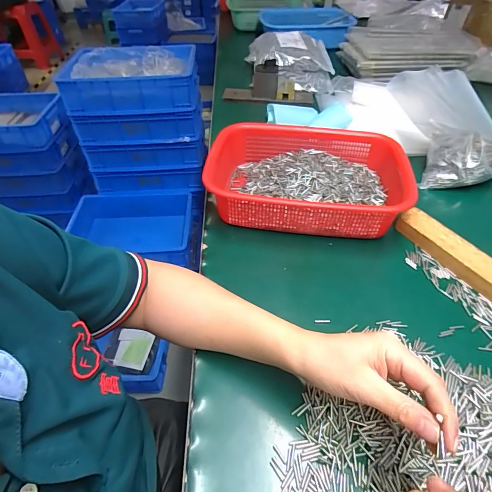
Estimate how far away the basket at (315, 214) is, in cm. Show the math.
Edges: (202, 171), (418, 190)
Real size ≈ 33.4 cm
Size in pixels = sqrt((418 - 202)^2 + (190 - 171)^2) = 217 px
Focal length ≈ 350 px
Depth = focal length * real size / size in pixels = 350 * 33.4 / 217 = 53.9 cm
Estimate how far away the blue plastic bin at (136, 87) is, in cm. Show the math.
Edges: (55, 82), (198, 77)
Real size ≈ 48.4 cm
Size in pixels = sqrt((198 - 55)^2 + (82 - 77)^2) = 143 px
Depth = focal length * real size / size in pixels = 350 * 48.4 / 143 = 118.5 cm
